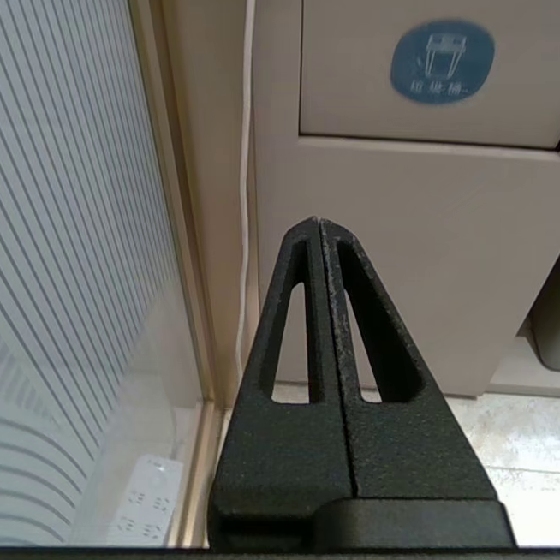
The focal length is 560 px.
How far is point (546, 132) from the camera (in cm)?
62.8
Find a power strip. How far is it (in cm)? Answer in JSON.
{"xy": [139, 524], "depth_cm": 59.0}
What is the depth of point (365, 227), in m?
0.746
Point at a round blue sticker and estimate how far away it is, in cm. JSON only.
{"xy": [443, 56], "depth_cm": 56.6}
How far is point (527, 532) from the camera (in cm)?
88.5
